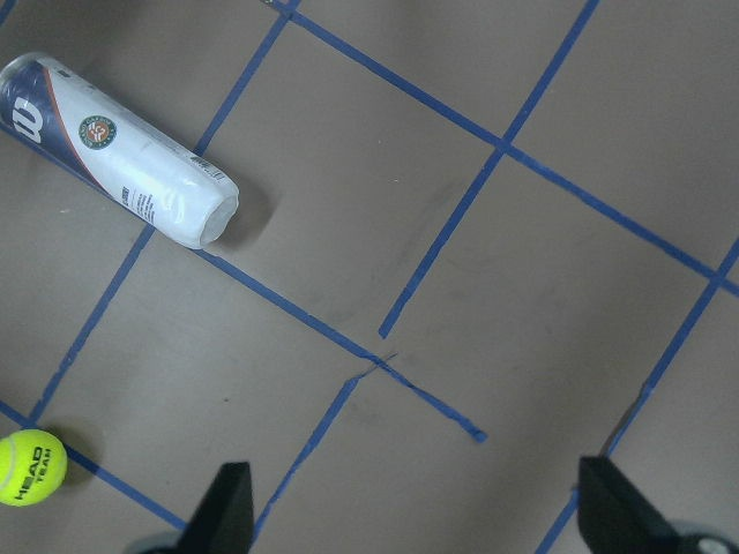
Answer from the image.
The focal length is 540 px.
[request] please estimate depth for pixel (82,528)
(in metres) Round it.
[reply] Depth: 0.53 meters.
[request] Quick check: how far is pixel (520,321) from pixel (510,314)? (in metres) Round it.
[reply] It's about 0.01 meters.
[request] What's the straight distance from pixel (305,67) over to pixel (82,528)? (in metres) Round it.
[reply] Roughly 0.51 meters.
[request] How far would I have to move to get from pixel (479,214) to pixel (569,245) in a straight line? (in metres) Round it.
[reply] About 0.09 meters apart.
